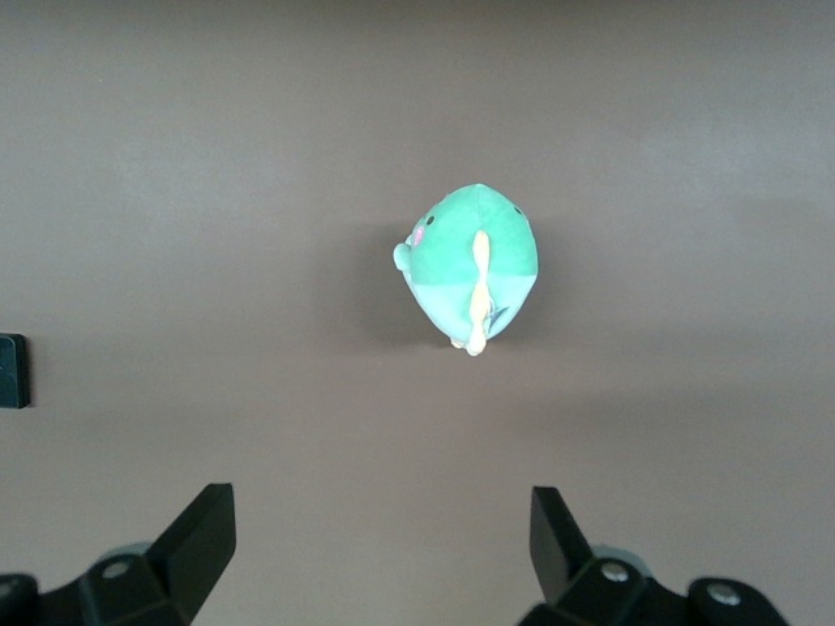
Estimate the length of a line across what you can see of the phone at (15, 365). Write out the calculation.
Actual span ≈ 8.2 cm
Edges: (15, 334), (15, 407)
Span in the image = 407 - 334 = 73 px
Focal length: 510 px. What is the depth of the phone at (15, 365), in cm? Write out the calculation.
Depth = focal length * actual span / span in the image = 510 * 8.2 / 73 = 57.3 cm
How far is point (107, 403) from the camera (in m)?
0.579
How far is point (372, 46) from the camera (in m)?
0.520
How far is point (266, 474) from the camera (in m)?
0.591
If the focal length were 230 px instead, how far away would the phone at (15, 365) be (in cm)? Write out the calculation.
Depth = focal length * actual span / span in the image = 230 * 8.2 / 73 = 25.8 cm
